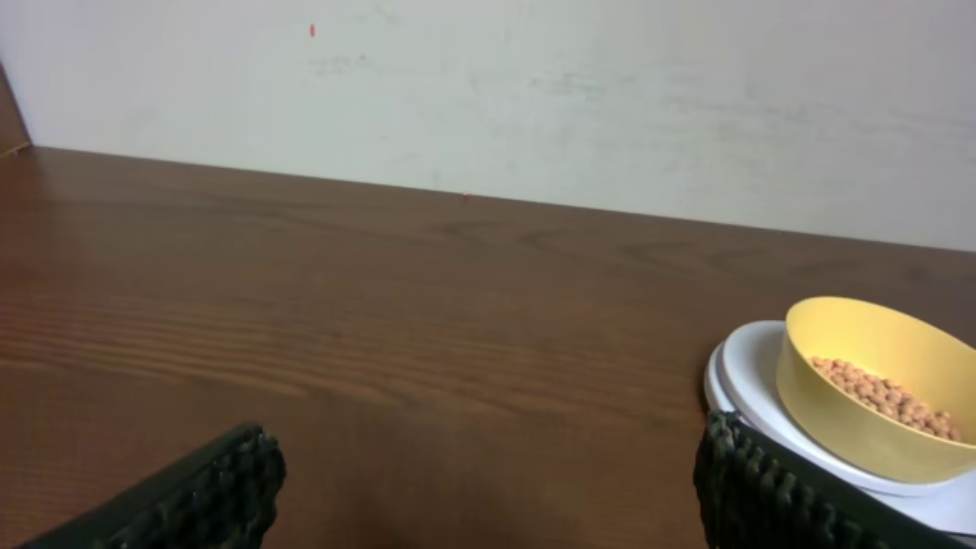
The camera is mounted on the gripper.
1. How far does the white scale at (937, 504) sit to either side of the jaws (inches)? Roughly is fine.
10in to the right
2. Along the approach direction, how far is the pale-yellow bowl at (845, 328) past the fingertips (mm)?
209mm
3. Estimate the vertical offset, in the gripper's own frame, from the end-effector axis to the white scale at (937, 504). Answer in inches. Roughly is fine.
6in down
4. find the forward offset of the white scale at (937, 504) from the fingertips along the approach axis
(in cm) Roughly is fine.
11cm
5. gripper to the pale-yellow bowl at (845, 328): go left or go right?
Right
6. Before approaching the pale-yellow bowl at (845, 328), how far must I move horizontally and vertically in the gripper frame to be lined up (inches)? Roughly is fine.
9in to the right, 4in down
